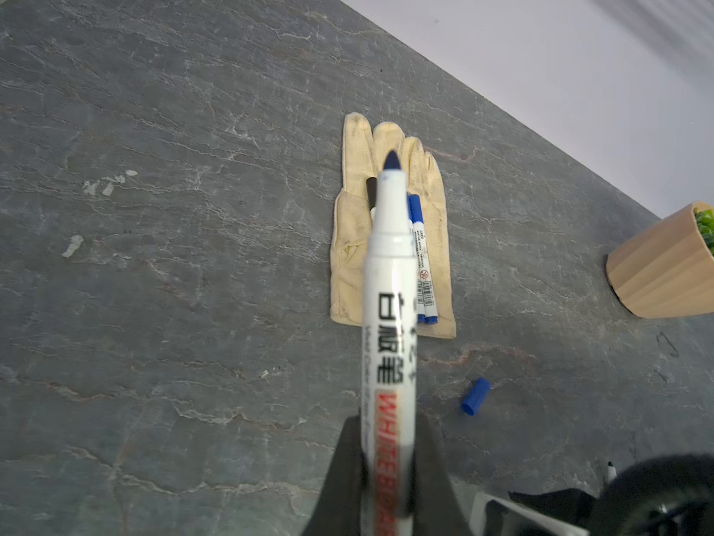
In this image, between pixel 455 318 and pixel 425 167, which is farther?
pixel 425 167

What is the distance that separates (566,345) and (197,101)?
1.594 ft

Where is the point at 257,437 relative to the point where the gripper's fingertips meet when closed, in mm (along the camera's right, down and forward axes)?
(-77, 63, 129)

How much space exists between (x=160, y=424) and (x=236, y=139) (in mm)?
238

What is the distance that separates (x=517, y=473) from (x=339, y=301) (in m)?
0.225

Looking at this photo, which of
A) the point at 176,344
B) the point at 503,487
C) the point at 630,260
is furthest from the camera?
the point at 630,260

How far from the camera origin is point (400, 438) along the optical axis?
2.66 inches

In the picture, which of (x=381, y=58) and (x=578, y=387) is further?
(x=381, y=58)

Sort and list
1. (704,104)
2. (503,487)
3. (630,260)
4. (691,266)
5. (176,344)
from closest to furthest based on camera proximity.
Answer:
(176,344) → (503,487) → (691,266) → (630,260) → (704,104)

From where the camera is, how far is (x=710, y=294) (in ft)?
1.088

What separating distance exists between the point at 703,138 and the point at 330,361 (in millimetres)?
710

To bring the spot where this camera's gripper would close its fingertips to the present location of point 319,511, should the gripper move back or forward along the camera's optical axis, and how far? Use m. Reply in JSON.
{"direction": "back", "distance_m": 0.038}

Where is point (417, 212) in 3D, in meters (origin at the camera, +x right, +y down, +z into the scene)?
(0.068, -0.057, 0.327)

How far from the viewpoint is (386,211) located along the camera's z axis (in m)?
0.067

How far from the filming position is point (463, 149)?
43.0 cm

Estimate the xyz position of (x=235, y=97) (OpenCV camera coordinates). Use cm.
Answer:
(-12.7, -16.9, 32.7)

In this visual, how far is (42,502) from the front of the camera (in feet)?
0.598

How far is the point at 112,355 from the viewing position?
0.706ft

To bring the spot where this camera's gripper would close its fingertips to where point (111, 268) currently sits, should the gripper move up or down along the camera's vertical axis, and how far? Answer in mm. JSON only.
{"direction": "up", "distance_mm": 49}

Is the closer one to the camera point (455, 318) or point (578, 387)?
point (455, 318)

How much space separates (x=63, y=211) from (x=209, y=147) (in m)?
0.118

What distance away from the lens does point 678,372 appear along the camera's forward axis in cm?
41.4

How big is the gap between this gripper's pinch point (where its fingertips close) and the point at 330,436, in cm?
16.3

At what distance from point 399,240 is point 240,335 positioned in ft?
0.693

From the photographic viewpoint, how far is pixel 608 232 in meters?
0.486

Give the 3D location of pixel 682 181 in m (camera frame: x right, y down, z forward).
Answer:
(0.624, -0.155, 0.526)

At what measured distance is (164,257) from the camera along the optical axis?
0.248 metres
